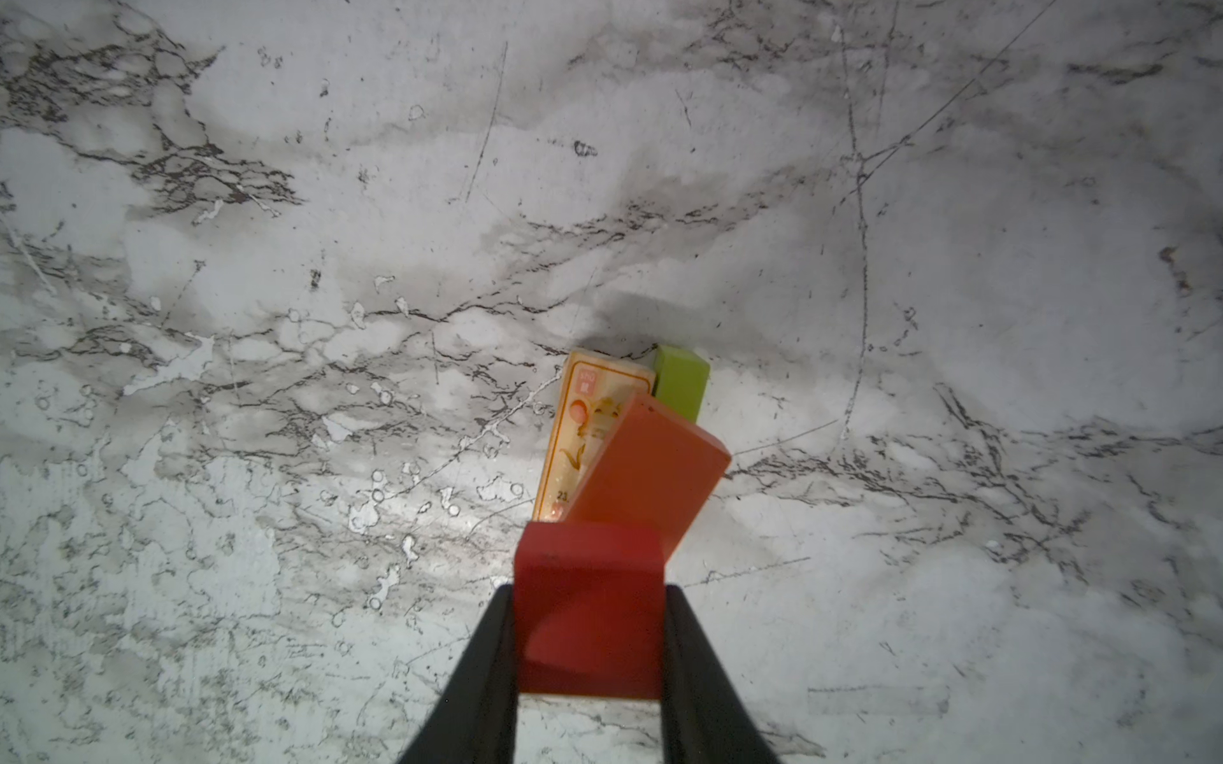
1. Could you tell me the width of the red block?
approx. 3.0 cm
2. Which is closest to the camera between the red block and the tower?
the red block
